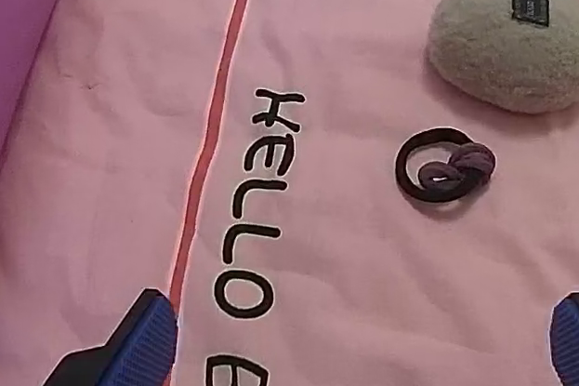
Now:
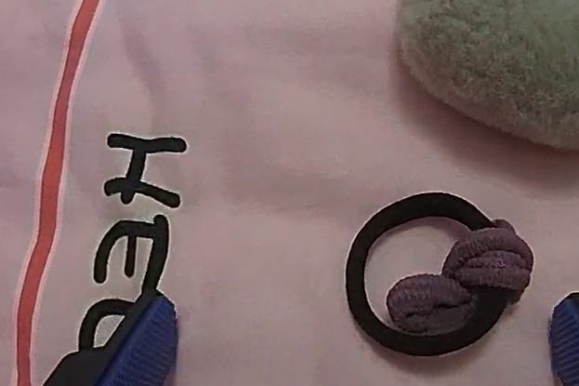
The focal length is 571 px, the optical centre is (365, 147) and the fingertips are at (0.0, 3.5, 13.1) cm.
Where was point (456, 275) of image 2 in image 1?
[455, 164]
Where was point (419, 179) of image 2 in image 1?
[437, 121]
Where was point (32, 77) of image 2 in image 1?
[201, 53]
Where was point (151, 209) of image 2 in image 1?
[283, 130]
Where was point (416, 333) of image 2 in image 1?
[434, 189]
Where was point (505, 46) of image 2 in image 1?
[484, 49]
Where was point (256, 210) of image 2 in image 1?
[345, 134]
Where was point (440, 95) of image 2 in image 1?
[449, 78]
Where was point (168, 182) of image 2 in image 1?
[293, 118]
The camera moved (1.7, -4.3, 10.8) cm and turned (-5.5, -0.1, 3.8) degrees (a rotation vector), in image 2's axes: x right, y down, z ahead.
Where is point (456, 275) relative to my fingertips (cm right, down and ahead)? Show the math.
Match in image 1: (455, 164)
Lens distortion: small
Corrected for the turn = (455, 164) rotated by (5.5, 0.1, -3.8) degrees = (455, 103)
Shift in y = 103 - 275 = -172 px
Pixels from centre = 103 - 147 = -44 px
Depth = (focal length * move down - pixels from centre * move ahead) / shift = (571 * (-4.3) - (-44) * 10.8) / (-172) = (-2455.3 - (-475.2)) / (-172) = -1980.1 / (-172) = 11.5 cm
Right of the camera = (x - centre x) * depth / focal length = (456 - 365) * 11.5 / 571 = 1.8 cm
Down from the camera = (y - centre y) * depth / focal length = (275 - 147) * 11.5 / 571 = 2.6 cm
Offset = (right, down, depth) - fingertips = (1.8, 2.6, 11.5) - (0.0, 3.5, 13.1) = (1.8, -0.9, -1.6) cm
Between the fingers? maybe
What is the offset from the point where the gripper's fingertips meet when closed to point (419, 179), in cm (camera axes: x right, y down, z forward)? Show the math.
Match in image 1: (437, 121)
Lens distortion: small
Corrected for the turn = (437, 121) rotated by (5.5, 0.1, -3.8) degrees = (435, 61)
Shift in y = 61 - 179 = -118 px
Pixels from centre = 61 - 147 = -86 px
Depth = (focal length * move down - pixels from centre * move ahead) / shift = (571 * (-4.3) - (-86) * 10.8) / (-118) = (-2455.3 - (-928.8)) / (-118) = -1526.5 / (-118) = 12.9 cm
Right of the camera = (x - centre x) * depth / focal length = (419 - 365) * 12.9 / 571 = 1.2 cm
Down from the camera = (y - centre y) * depth / focal length = (179 - 147) * 12.9 / 571 = 0.7 cm
Offset = (right, down, depth) - fingertips = (1.2, 0.7, 12.9) - (0.0, 3.5, 13.1) = (1.2, -2.8, -0.2) cm
Between the fingers? no
